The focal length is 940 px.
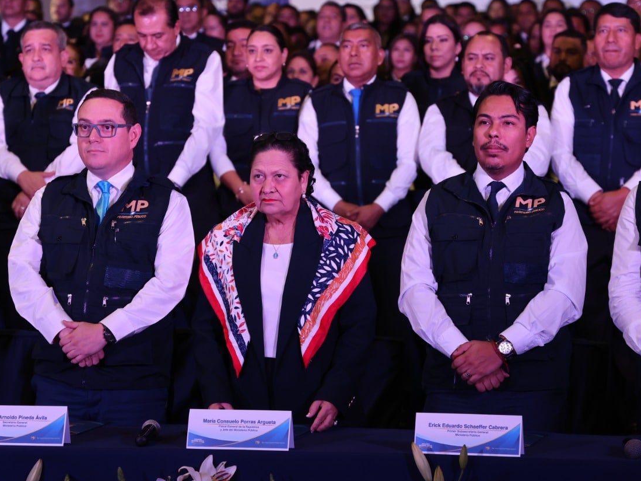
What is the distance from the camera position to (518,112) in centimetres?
318

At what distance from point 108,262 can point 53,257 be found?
0.21 meters

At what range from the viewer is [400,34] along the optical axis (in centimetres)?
613

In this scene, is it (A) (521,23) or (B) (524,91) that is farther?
(A) (521,23)

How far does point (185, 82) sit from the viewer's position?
4.62 metres

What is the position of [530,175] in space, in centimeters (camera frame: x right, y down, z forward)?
(72, -22, 320)

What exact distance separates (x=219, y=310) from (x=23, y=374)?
3.28 feet

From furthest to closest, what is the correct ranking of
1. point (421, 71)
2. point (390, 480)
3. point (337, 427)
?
point (421, 71) → point (337, 427) → point (390, 480)

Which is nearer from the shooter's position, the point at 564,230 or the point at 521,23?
the point at 564,230

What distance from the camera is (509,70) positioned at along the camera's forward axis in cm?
477

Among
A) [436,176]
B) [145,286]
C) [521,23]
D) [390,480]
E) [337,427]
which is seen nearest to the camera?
[390,480]

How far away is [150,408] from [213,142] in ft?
5.88

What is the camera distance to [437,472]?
1942 millimetres

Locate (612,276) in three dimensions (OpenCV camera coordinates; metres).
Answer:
(0.98, 0.12, 3.13)

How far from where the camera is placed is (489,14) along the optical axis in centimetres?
805

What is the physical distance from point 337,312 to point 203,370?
0.47 metres

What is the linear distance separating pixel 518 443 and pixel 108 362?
1.49 metres

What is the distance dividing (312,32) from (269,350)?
17.1 ft

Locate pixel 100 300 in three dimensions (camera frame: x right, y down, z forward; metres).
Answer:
(-0.74, 0.20, 3.17)

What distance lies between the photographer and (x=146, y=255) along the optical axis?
321cm

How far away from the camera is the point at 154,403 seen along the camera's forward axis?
3.20 metres

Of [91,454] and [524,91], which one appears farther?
[524,91]

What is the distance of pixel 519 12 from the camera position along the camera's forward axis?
26.2ft
